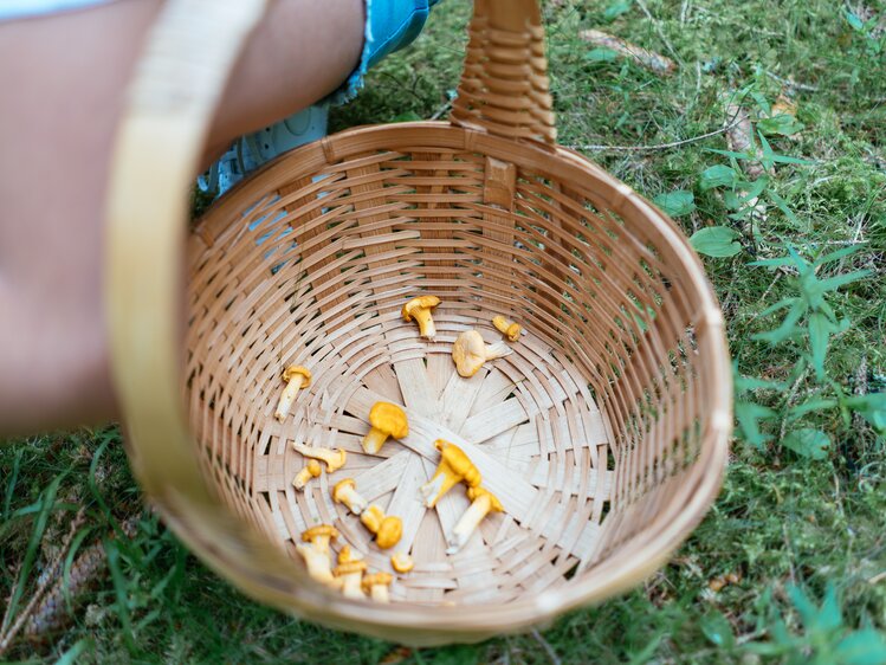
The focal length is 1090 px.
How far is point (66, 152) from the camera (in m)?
0.581
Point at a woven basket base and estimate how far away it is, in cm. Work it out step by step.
Position in the image: (456, 408)
Edge pixels: (285, 423), (608, 490)
Size in the image = √((608 - 285)² + (490 - 423)²) = 330 px
Real size ≈ 22.7 cm
Depth = focal length · real size / size in the image = 1090 · 22.7 / 330 = 75.0 cm
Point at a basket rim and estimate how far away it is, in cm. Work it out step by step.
Position in the image: (639, 542)
Edge pixels: (426, 121), (549, 618)
Size in the image = √((549 - 426)² + (618 - 121)²) = 512 px
Real size ≈ 27.8 cm
Depth = focal length · real size / size in the image = 1090 · 27.8 / 512 = 59.2 cm
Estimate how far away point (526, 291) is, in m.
0.805
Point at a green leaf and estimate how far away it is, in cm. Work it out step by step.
Position in the image: (819, 340)
Edge pixels: (819, 311), (819, 378)
Size in the image = 378 - 311 = 67 px
Real size ≈ 4.3 cm
Depth = focal length · real size / size in the image = 1090 · 4.3 / 67 = 70.0 cm
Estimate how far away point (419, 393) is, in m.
0.786
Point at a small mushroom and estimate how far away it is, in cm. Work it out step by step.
Position in the image: (450, 472)
Edge pixels: (425, 504), (464, 452)
Size in the image = √((464 - 425)² + (504 - 452)²) = 65 px
Real size ≈ 4.3 cm
Depth = focal length · real size / size in the image = 1090 · 4.3 / 65 = 72.1 cm
